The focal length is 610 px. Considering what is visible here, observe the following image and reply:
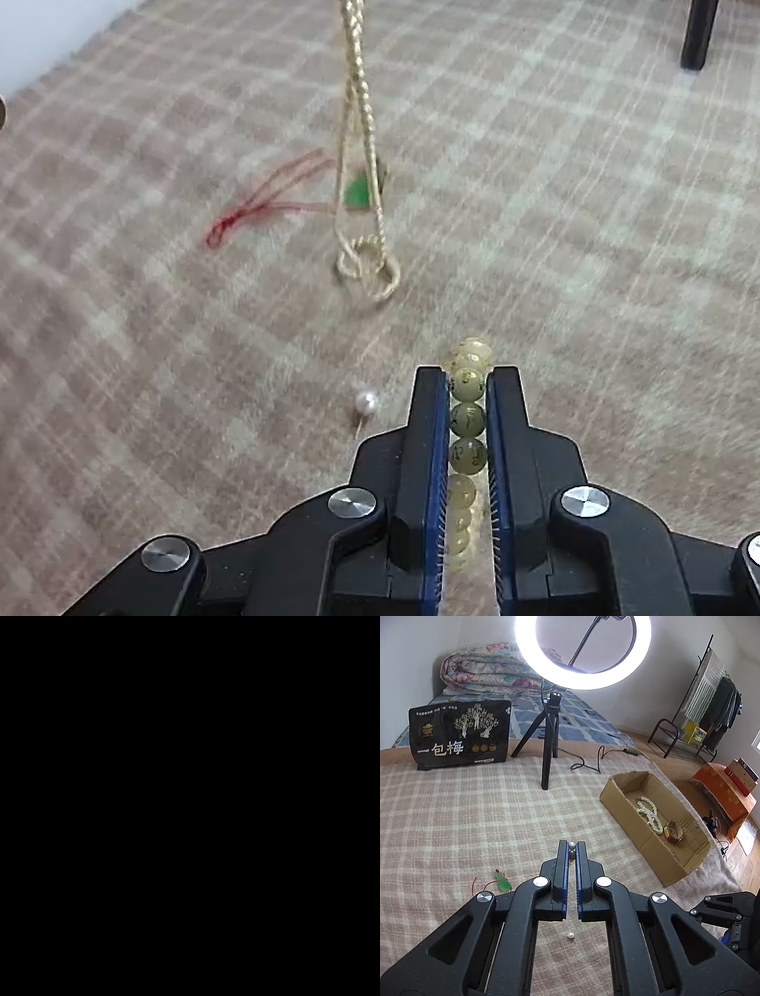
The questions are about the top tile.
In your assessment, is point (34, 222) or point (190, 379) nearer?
point (190, 379)

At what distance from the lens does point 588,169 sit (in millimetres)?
282

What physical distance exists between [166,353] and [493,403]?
0.197 metres

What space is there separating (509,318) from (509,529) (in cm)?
17.1

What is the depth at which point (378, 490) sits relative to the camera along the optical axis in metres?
0.086

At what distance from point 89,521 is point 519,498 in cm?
21.0

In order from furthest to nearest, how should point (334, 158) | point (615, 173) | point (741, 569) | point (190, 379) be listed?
point (334, 158), point (615, 173), point (190, 379), point (741, 569)

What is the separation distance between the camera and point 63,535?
220 millimetres

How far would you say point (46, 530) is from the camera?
0.222 metres

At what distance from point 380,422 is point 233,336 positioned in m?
0.079

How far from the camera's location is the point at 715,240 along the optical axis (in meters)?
0.243

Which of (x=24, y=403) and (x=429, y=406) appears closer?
(x=429, y=406)

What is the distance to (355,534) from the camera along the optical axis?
0.248ft

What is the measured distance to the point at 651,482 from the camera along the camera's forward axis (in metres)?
0.190

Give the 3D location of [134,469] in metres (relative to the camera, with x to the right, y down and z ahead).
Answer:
(-0.103, 0.069, 0.233)

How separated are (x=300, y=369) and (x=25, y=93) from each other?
1.267 ft

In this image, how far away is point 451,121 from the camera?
319mm

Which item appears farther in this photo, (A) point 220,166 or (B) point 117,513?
(A) point 220,166

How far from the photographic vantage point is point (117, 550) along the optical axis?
0.213 metres

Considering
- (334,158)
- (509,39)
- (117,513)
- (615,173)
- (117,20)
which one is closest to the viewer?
(117,513)

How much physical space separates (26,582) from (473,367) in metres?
0.224

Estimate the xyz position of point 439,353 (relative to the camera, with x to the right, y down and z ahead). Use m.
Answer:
(0.023, 0.018, 0.238)

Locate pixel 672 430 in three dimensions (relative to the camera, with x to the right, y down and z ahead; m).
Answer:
(0.104, 0.047, 0.200)
